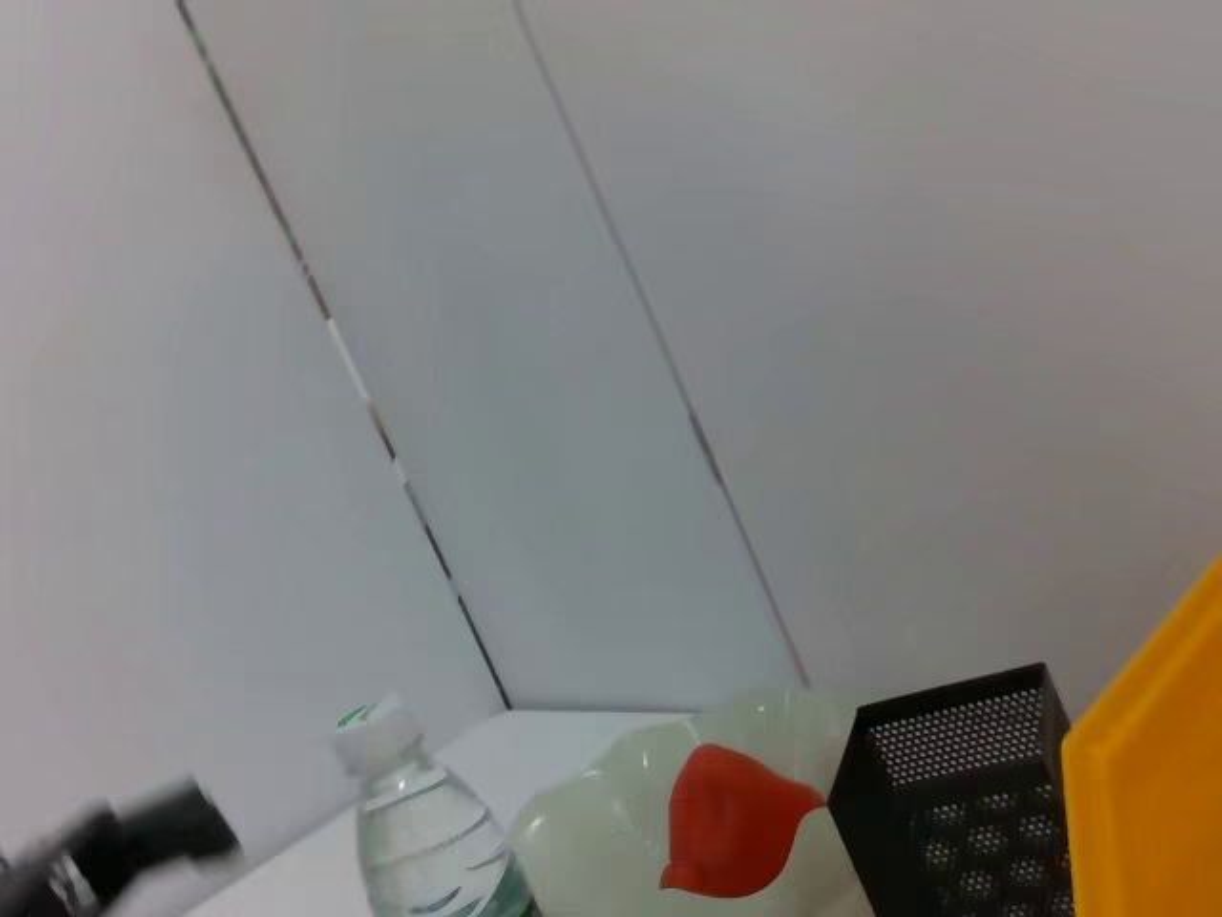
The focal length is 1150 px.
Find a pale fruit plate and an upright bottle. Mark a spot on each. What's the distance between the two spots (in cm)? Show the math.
Pale fruit plate: at (615, 826), depth ~ 62.9 cm
Upright bottle: at (424, 826), depth ~ 44.8 cm
Difference across the image ~ 9.2 cm
Depth difference = 62.9 - 44.8 = 18.1 cm
Straight-line distance = sqrt(difference across the image**2 + depth difference**2) = sqrt(9.2**2 + 18.1**2) = 20.3 cm
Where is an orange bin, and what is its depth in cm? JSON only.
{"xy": [1146, 774], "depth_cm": 32.6}
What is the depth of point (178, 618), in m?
0.903
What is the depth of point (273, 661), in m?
0.939
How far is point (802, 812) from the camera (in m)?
0.525
